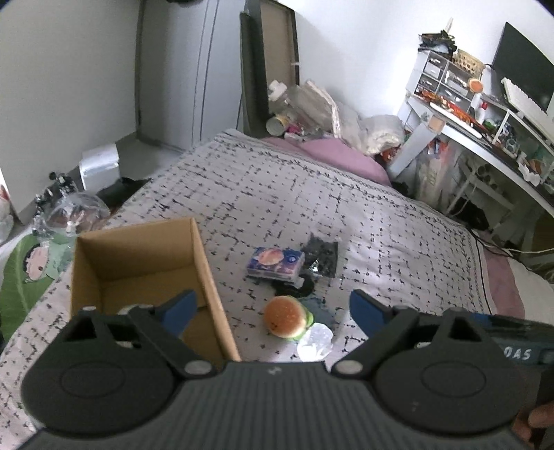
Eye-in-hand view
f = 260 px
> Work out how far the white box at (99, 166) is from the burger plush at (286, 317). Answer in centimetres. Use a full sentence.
The real-world distance between the white box at (99, 166) and the burger plush at (286, 317) is approximately 115.4 centimetres.
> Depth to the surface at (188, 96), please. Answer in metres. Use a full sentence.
The surface at (188, 96) has a depth from the camera of 1.163 metres.
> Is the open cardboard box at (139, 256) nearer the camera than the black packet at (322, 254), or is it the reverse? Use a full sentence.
For the open cardboard box at (139, 256) versus the black packet at (322, 254), closer to the camera is the open cardboard box.
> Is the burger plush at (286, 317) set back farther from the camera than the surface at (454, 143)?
No.
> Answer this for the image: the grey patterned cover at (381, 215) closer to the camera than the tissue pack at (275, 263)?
No.
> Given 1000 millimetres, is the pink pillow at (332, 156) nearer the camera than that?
Yes.
